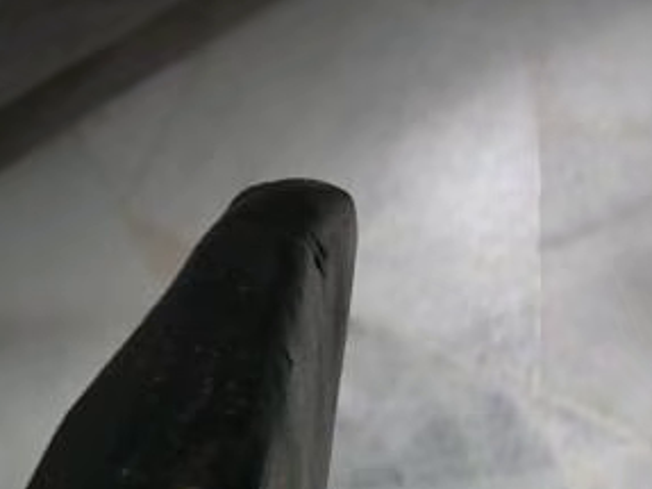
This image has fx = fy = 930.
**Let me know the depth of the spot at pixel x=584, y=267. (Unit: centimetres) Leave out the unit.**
60.9

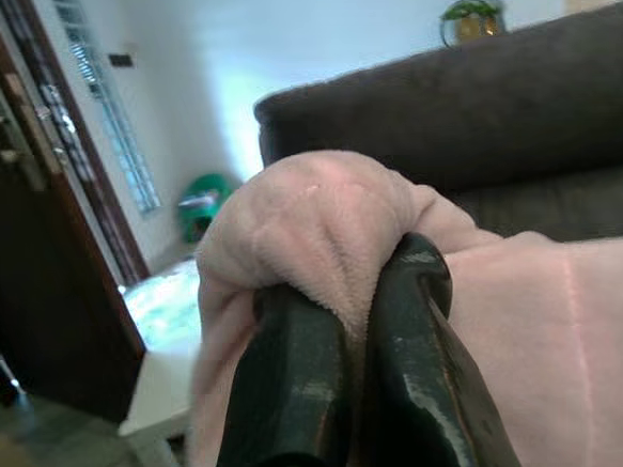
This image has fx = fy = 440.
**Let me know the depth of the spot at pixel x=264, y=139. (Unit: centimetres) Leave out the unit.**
79.1

